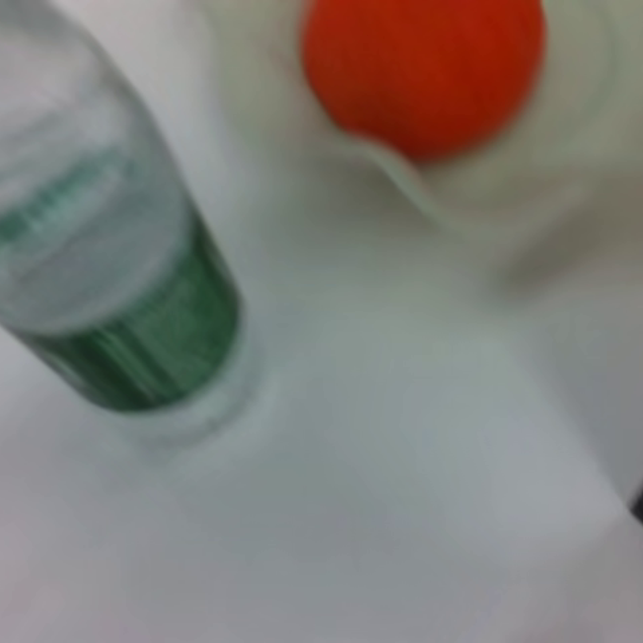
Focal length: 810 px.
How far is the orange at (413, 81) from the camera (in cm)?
27.6
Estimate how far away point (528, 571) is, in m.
0.231
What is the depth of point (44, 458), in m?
0.264
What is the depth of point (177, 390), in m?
0.228
